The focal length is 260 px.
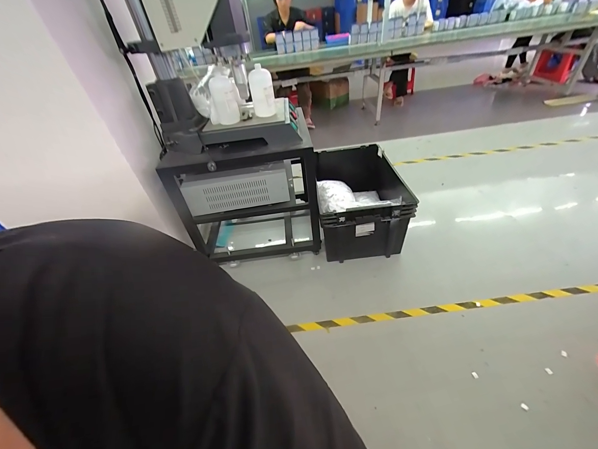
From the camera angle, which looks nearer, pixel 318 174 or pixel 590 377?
pixel 590 377

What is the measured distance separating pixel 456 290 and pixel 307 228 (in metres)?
0.893

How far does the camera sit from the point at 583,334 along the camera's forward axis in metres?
1.035

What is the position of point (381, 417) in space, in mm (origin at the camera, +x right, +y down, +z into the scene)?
(292, 677, 921)

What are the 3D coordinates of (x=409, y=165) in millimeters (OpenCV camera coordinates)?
(947, -505, 2243)

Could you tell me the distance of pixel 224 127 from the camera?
1.100m

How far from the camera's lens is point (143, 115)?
1.061 metres

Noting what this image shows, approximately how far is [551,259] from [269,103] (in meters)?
1.584

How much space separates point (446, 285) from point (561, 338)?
0.425 metres

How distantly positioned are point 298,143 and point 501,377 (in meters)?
1.182

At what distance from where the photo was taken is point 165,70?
1.036 m

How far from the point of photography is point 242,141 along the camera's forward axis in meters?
1.116

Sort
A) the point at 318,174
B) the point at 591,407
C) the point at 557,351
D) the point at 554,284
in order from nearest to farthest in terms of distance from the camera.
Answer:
the point at 591,407
the point at 557,351
the point at 554,284
the point at 318,174

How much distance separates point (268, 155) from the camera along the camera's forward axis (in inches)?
42.05

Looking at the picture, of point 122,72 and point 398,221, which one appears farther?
point 398,221

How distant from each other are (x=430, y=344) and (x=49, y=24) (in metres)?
1.738

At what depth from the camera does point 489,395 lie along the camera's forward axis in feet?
3.026

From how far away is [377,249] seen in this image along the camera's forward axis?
140.2cm

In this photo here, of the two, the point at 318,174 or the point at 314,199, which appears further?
the point at 318,174

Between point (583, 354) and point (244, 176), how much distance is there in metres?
1.510

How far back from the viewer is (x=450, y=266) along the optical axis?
4.509 ft

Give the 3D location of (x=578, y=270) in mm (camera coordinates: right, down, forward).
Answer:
(1342, 221, 1255)

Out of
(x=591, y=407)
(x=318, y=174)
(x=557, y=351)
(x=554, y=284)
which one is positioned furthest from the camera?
(x=318, y=174)
